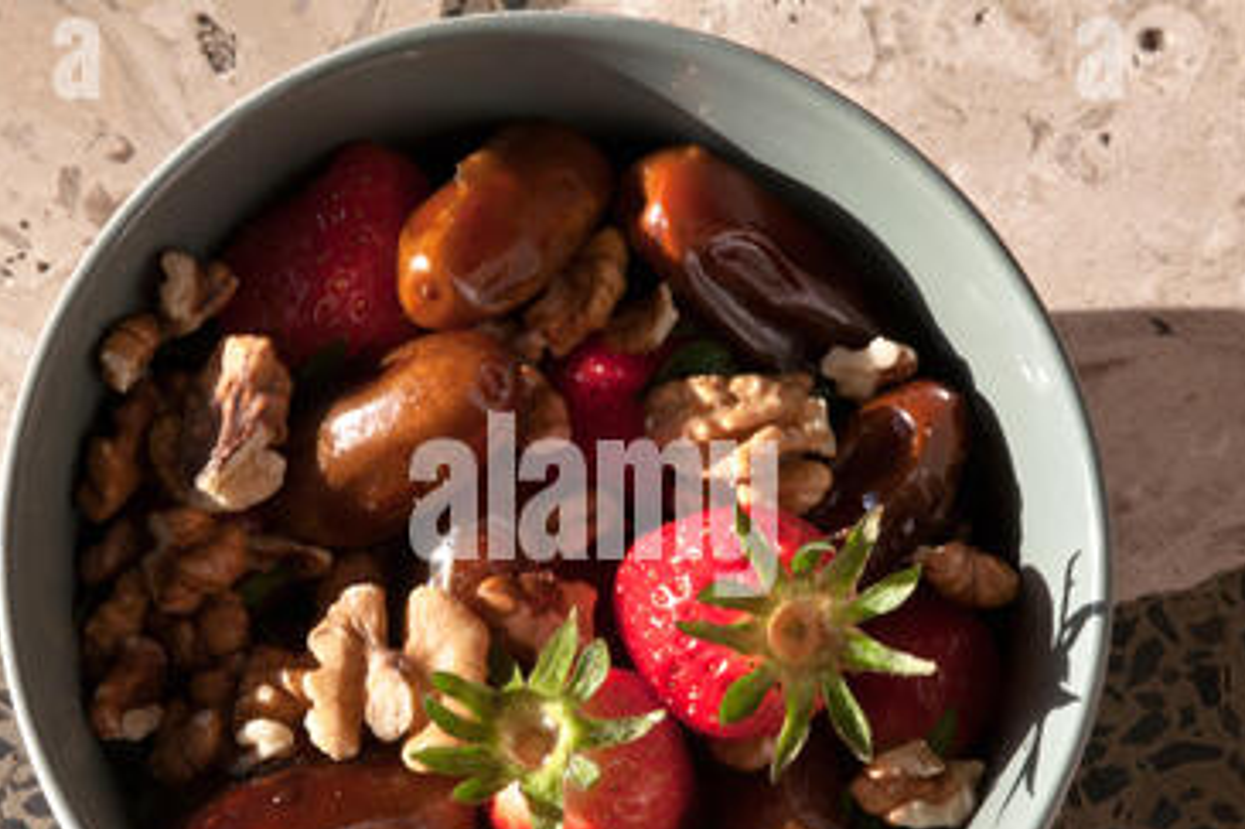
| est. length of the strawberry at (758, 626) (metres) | 0.04 |
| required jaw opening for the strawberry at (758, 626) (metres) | 0.03 |
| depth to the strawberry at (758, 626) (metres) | 0.37 |
